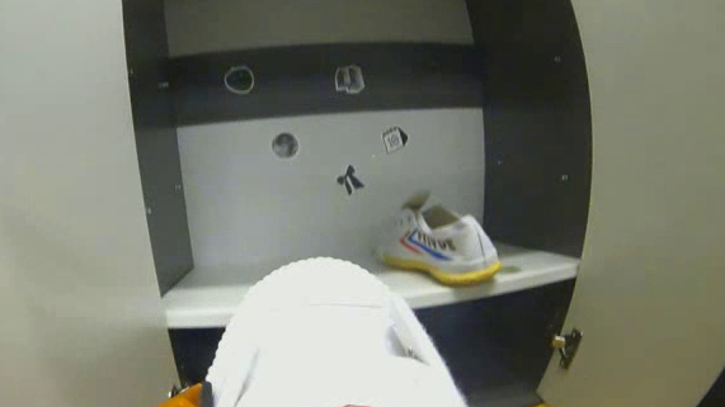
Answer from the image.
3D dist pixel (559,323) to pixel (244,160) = 499 millimeters
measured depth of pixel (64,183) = 176 millimeters
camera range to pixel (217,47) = 517 millimeters
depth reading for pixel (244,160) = 574 millimeters
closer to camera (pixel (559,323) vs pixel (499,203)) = pixel (559,323)
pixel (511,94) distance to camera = 553 millimeters
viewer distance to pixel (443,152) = 656 millimeters
